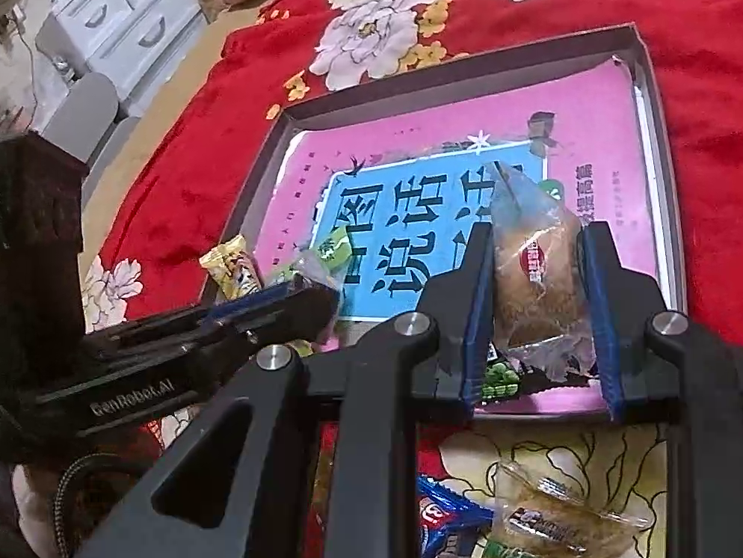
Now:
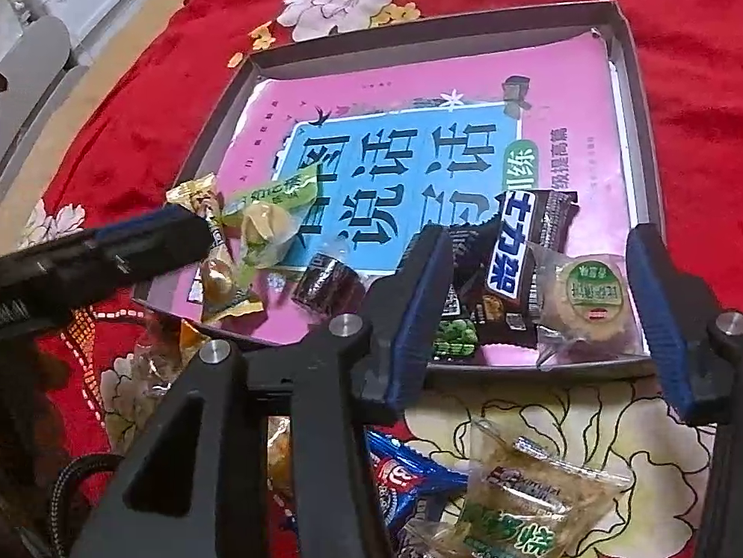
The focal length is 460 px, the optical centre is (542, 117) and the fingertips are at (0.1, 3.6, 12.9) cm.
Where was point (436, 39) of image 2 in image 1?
[460, 80]
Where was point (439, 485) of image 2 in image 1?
[469, 522]
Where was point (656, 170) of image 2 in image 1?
[677, 202]
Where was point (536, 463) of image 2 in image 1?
[558, 503]
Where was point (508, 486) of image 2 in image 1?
[527, 526]
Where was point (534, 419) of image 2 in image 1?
[559, 460]
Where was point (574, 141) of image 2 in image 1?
[599, 178]
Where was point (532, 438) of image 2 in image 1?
[557, 479]
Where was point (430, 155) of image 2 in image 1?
[460, 201]
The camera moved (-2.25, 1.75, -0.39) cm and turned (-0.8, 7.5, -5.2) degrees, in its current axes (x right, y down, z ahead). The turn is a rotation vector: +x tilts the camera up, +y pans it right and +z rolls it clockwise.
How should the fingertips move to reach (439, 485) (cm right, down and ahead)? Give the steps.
Match in image 1: (469, 522)
Lens distortion: too large to triangulate
Depth by eye ≈ 13.5 cm
Right of the camera ≈ -4.1 cm
Down from the camera ≈ 14.6 cm
From the fingertips = (right, down, depth) − fingertips = (-4.1, 14.6, 13.5) − (0.1, 3.6, 12.9) = (-4.2, 11.0, 0.6) cm
Between the fingers? no
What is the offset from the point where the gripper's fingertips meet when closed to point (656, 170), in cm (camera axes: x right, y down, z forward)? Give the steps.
Match in image 1: (677, 202)
Lens distortion: small
Without the rotation = (677, 202) rotated by (0.8, -7.5, 5.2) degrees = (606, 202)
Parallax in x = 606 − 656 = -50 px
Pixels from centre = 606 − 542 = 64 px
Depth = (focal length × move right − pixels from centre × move ahead) ÷ parallax = (460 × (-2.25) − 64 × (-0.39)) ÷ (-50) = (-1035 − (-24.96)) ÷ (-50) = -1010.04 ÷ (-50) = 20.2 cm
Right of the camera ≈ 5.1 cm
Down from the camera ≈ 2.4 cm
From the fingertips = (right, down, depth) − fingertips = (5.1, 2.4, 20.2) − (0.1, 3.6, 12.9) = (5.0, -1.2, 7.3) cm
Between the fingers? no
